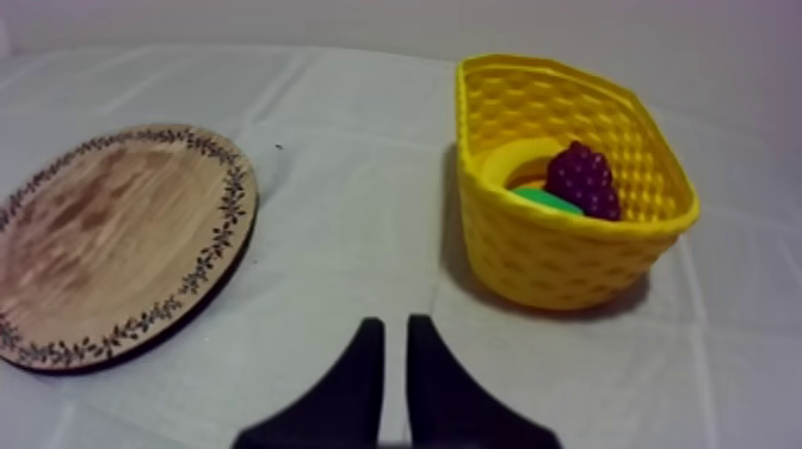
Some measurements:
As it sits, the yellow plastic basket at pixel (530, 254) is 0.107m tall.
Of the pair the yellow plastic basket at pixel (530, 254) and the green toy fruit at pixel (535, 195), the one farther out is the green toy fruit.
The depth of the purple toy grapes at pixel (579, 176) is 0.368m.
